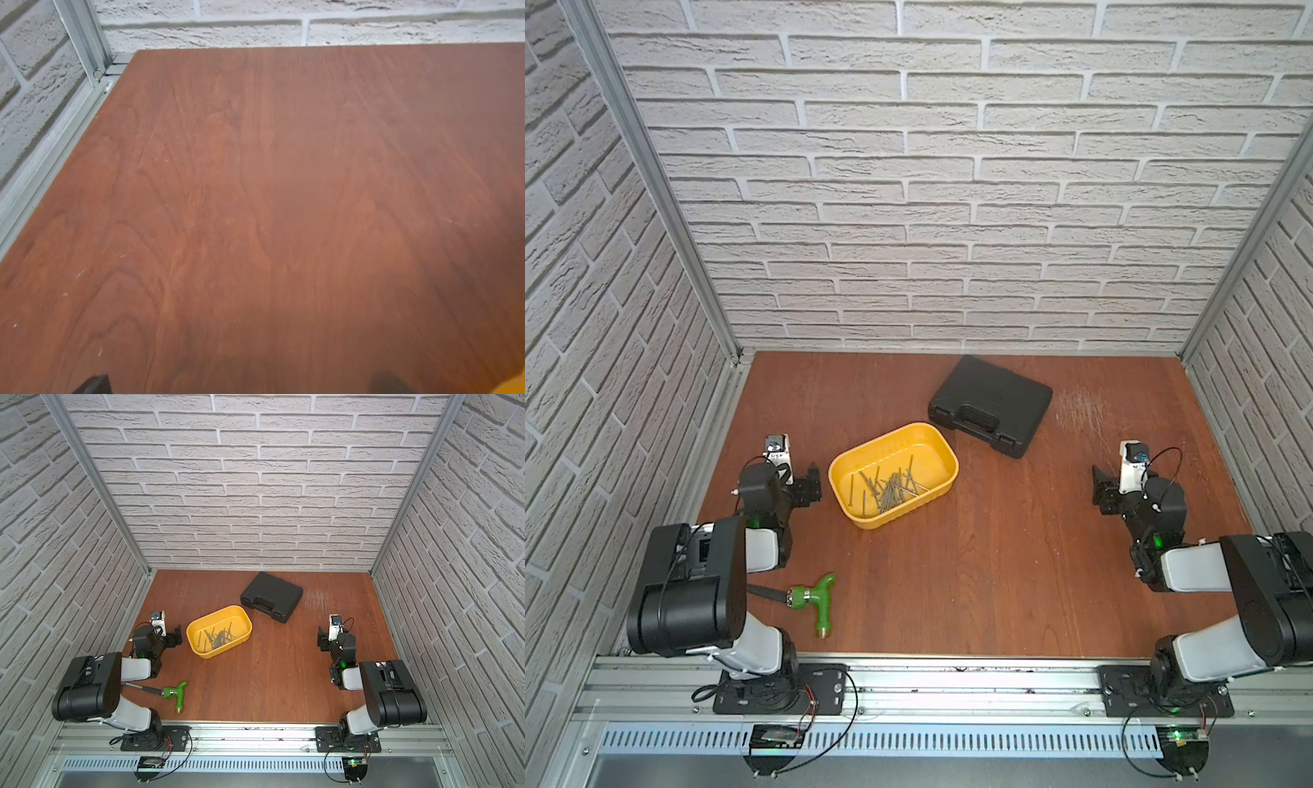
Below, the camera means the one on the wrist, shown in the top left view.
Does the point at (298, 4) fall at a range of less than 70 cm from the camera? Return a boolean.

true

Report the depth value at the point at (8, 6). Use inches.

10 in

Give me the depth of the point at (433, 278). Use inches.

7 in

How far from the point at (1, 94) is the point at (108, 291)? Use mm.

212 mm

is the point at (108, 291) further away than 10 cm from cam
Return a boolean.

true

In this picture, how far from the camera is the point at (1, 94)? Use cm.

25 cm

